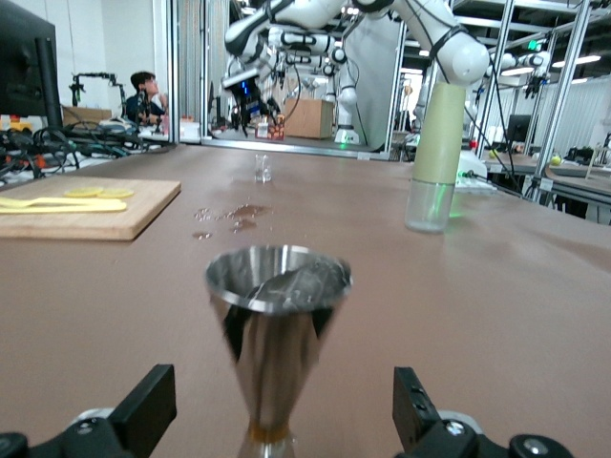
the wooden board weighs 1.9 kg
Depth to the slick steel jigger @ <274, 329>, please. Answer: 0.118 m.
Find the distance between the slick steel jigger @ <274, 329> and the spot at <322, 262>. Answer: 0.036 m.
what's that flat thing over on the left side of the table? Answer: it's a wooden board with yellow utensils lying on it.
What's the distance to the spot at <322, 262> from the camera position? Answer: 0.143 m.
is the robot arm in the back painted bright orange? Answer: no, it's white
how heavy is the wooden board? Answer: the wooden board weighs 1.9 kg.
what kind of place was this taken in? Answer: a robotics lab or workshop
